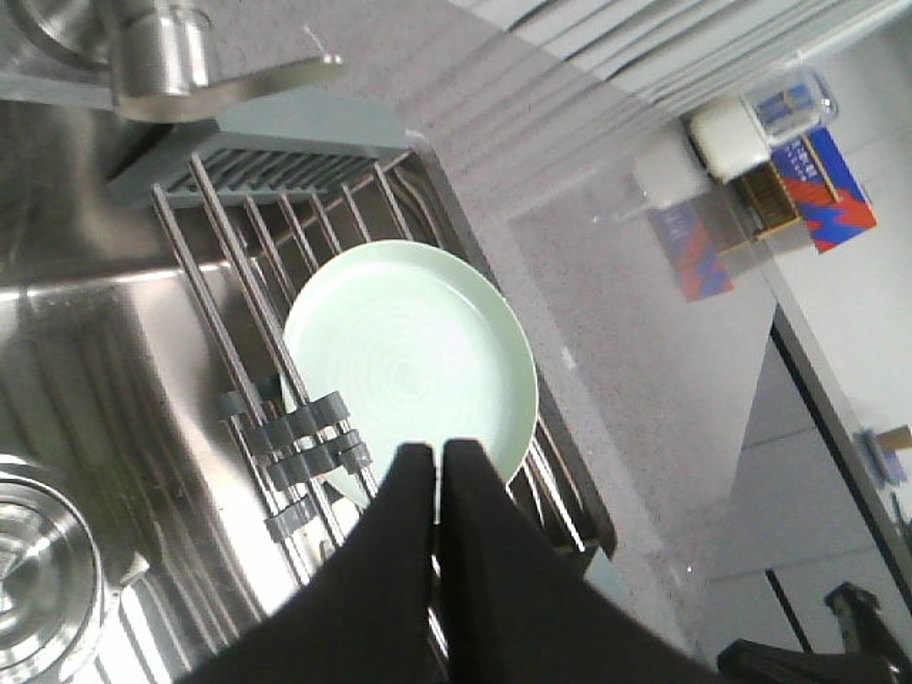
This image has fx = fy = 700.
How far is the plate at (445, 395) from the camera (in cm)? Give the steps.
Actual span ~ 18.4 cm
Edges: (335, 258), (511, 477)
Span in the image = sqrt((511 - 335)**2 + (477 - 258)**2) = 281 px
Depth = focal length * actual span / span in the image = 700 * 18.4 / 281 = 45.8 cm
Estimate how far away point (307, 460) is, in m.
0.362
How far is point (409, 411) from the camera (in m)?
0.474
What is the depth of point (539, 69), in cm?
94.1
